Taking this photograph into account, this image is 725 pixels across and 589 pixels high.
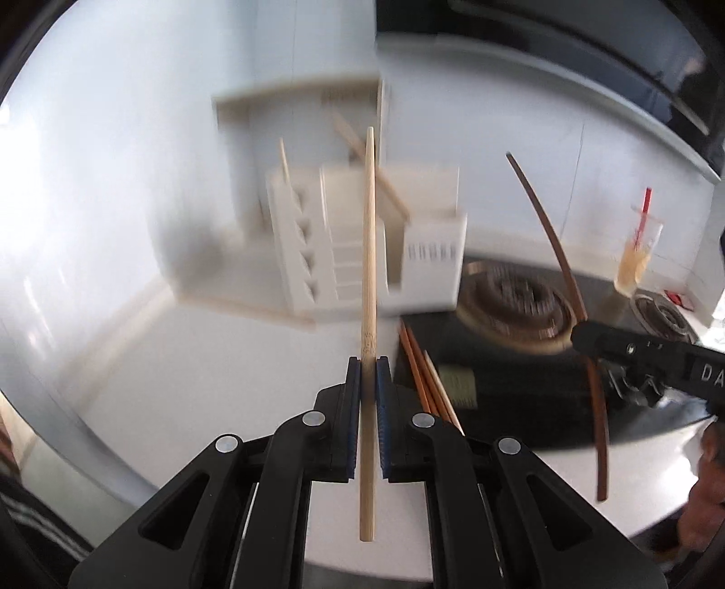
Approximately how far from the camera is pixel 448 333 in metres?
0.31

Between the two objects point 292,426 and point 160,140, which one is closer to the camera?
point 292,426

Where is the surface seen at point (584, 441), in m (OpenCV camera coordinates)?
(0.204, 0.134, 0.175)

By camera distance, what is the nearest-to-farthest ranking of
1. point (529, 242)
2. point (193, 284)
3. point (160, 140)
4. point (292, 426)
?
point (292, 426) → point (160, 140) → point (193, 284) → point (529, 242)

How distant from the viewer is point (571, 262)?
49.5 cm

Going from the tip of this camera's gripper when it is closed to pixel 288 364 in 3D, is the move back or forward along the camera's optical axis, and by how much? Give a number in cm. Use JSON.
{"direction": "forward", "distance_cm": 14.3}

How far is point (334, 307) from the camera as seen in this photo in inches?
12.67

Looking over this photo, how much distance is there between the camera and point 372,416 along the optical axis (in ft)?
0.36

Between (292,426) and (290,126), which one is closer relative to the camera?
(292,426)

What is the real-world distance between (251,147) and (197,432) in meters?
0.55

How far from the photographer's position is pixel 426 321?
327mm

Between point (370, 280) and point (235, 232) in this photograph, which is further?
point (235, 232)

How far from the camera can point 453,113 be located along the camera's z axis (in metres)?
0.41

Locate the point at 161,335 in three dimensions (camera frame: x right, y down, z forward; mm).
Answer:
(-273, 49, 292)

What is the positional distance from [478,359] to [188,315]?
37.6 centimetres

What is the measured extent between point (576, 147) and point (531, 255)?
26.6 centimetres

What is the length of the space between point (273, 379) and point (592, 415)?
1.084ft

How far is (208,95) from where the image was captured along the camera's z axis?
0.32 m

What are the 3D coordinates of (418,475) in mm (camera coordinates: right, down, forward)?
(14, 48, 64)

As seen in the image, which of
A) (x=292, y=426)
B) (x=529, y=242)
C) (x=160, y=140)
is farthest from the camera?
(x=529, y=242)

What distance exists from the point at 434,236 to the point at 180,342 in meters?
0.33

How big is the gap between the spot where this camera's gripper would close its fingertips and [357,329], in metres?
0.19

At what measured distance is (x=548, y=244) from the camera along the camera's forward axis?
51.1 centimetres

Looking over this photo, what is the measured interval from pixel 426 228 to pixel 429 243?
0.02 meters

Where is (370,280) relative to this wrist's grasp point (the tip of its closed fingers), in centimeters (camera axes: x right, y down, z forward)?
(0.2, -4.5, 2.0)

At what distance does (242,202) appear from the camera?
0.52 metres

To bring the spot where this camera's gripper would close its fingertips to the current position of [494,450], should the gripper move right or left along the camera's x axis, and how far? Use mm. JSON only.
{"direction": "right", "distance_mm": 35}
